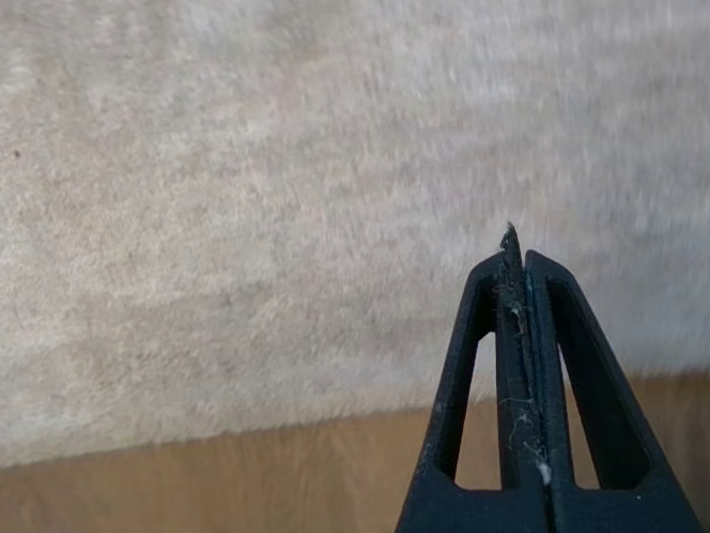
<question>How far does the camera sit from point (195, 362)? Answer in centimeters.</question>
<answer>51.5 centimeters</answer>
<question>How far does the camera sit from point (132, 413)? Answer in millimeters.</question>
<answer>543 millimeters</answer>
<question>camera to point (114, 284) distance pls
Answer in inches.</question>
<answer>19.9 inches</answer>
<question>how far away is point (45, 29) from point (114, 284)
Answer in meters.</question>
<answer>0.163 meters</answer>
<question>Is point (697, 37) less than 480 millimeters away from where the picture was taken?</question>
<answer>yes</answer>
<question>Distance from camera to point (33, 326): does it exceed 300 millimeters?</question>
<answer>yes</answer>
